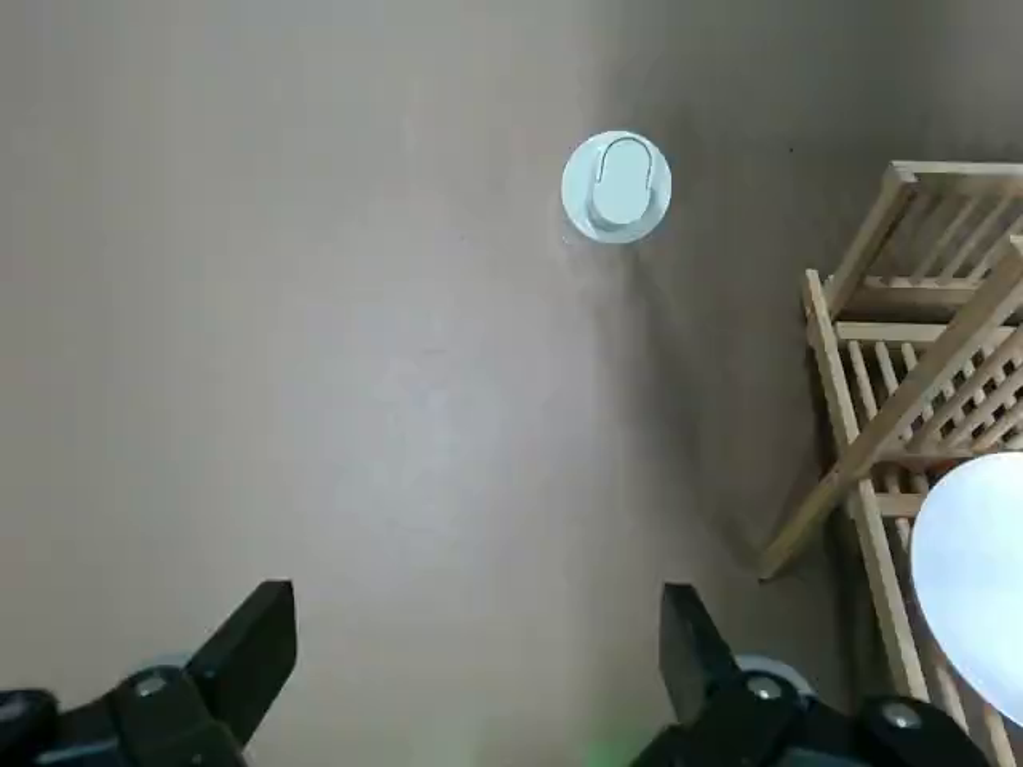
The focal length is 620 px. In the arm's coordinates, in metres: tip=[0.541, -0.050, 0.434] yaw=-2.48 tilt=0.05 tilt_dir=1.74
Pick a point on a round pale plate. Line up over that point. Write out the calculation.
Round pale plate: at (967, 534)
Where the gripper would land: (525, 365)
Offset right in the image ~ 0.310 m
Offset up in the image ~ -0.094 m
Image right, in the arm's axes = (cos(yaw), sin(yaw)) = (cos(-2.48), sin(-2.48)) = (-0.789, -0.614)
Image up, in the arm's axes = (-sin(yaw), cos(yaw)) = (0.614, -0.789)
Move = offset right * image right + offset up * image up = 0.310 * (-0.789, -0.614) + (-0.094) * (0.614, -0.789) = (-0.302, -0.116) m
Goal = tip + move = (0.541, -0.050) + (-0.302, -0.116) = (0.239, -0.166) m
Length of the move = sqrt((-0.302)**2 + (-0.116)**2) = 0.324 m
Lined up before moving (within 0.02 m)? 0.324 >= 0.02, so no
